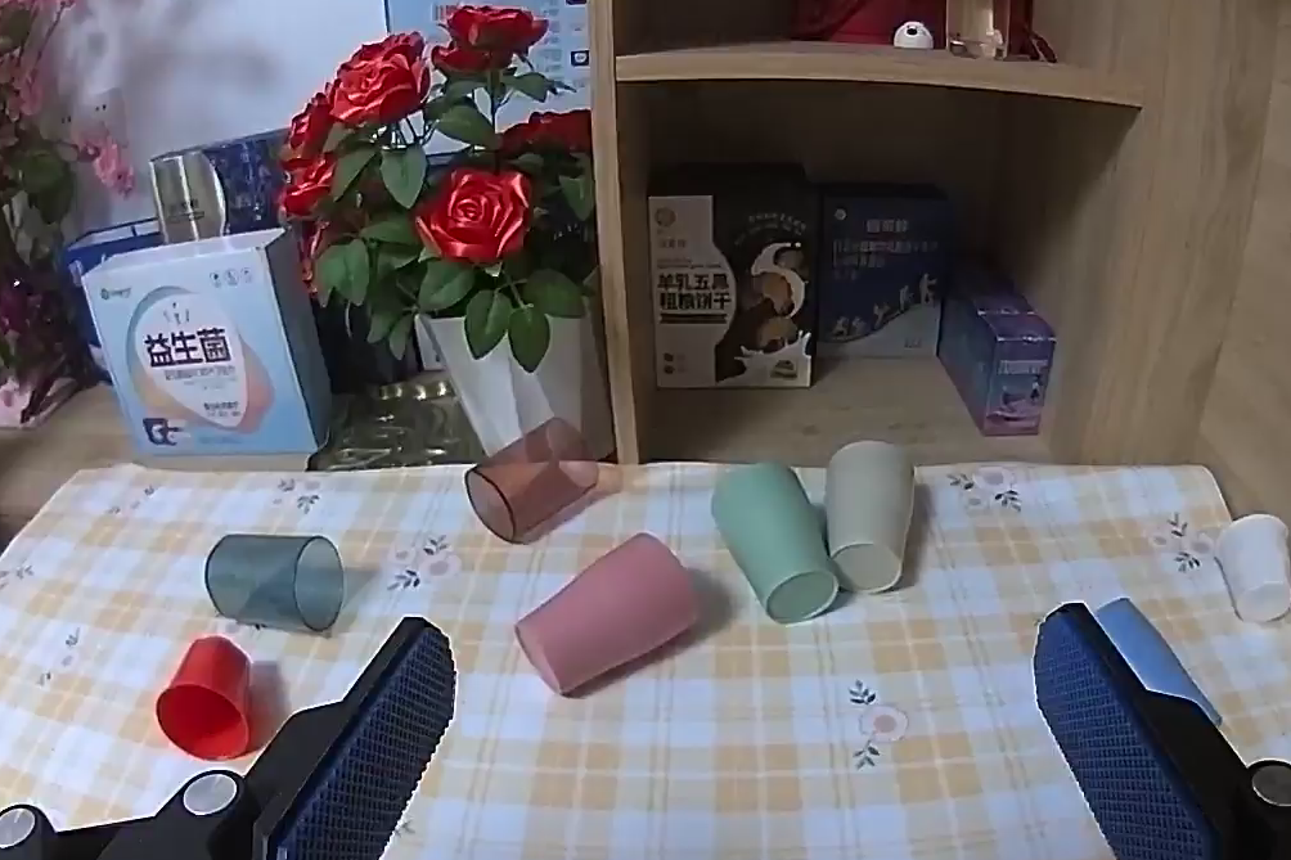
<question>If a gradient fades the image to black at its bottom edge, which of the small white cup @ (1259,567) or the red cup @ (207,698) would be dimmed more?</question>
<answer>the red cup</answer>
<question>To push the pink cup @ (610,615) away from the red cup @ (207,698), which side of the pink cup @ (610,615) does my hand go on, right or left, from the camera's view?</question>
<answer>left</answer>
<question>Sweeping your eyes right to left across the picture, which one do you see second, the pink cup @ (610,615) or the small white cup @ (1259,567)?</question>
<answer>the pink cup</answer>
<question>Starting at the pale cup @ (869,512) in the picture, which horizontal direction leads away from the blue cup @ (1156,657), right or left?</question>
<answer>left</answer>
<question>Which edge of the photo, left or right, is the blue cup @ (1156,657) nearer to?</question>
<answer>right</answer>
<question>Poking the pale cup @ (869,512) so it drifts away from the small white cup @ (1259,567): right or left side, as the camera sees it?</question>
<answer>right</answer>
